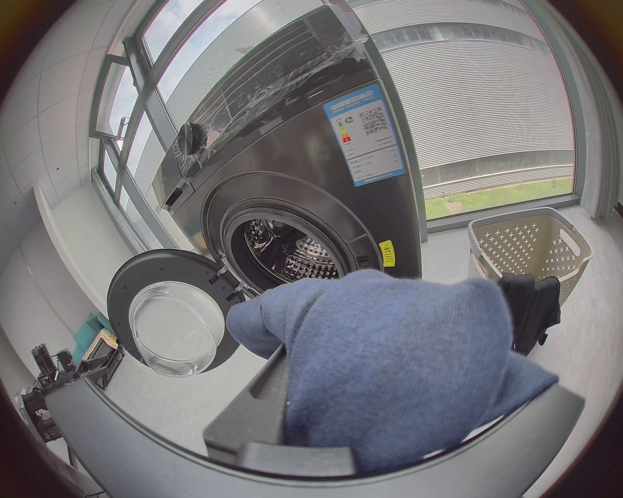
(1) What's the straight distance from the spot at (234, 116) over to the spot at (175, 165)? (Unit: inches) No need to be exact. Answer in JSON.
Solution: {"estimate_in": 8}
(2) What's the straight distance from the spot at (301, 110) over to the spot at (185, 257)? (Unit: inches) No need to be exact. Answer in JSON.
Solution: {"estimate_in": 17}
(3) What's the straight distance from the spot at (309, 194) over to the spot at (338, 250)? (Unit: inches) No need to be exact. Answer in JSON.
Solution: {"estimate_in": 4}
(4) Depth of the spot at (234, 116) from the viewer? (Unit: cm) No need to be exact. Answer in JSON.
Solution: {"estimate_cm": 18}
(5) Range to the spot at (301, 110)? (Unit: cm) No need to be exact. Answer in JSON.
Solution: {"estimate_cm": 17}
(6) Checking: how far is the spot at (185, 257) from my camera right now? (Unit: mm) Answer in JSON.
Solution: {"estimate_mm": 389}
